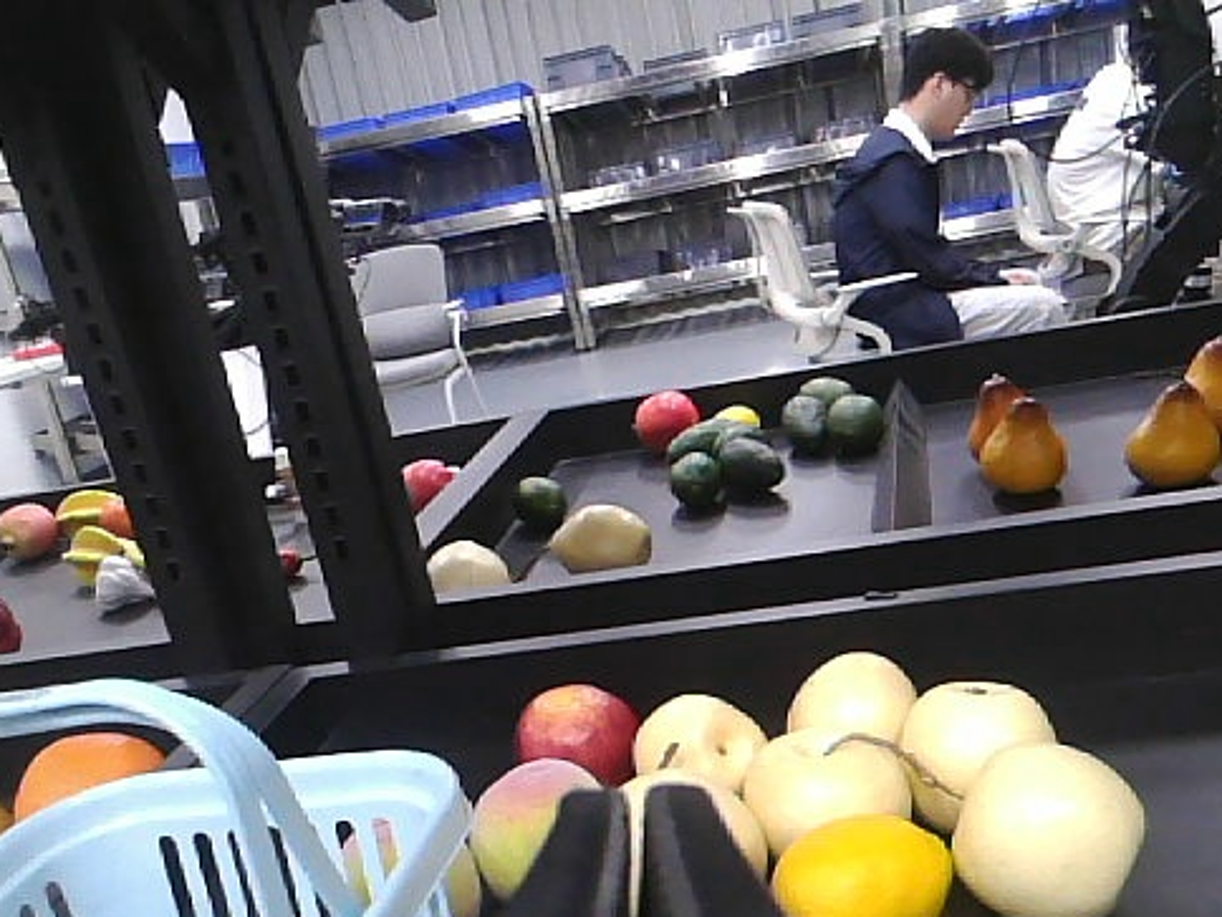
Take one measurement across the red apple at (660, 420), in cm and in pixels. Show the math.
Physical size ≈ 7.8 cm
Endpoints: (639, 440), (685, 397)
Size in the image = √((685 − 639)² + (440 − 397)²) = 63 px
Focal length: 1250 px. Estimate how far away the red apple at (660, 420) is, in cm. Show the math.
Depth = focal length × physical size ÷ size in the image = 1250 × 7.8 ÷ 63 = 154.8 cm
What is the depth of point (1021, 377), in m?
1.524
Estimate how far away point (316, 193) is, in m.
0.842
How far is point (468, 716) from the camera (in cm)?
86.4
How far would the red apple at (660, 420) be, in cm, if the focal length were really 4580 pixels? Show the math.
Depth = focal length × physical size ÷ size in the image = 4580 × 7.8 ÷ 63 = 567.0 cm
